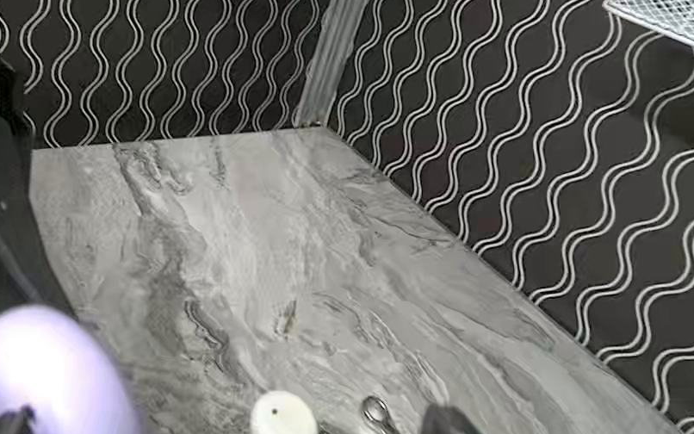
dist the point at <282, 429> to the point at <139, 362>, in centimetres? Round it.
12 centimetres.
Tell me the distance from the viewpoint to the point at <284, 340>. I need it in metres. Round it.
0.52 metres.
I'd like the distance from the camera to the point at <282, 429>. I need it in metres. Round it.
0.43 metres.
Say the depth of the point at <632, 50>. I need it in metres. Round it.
0.65 metres.
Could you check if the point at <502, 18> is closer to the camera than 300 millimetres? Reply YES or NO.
NO.
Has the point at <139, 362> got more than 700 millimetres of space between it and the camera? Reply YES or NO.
NO.
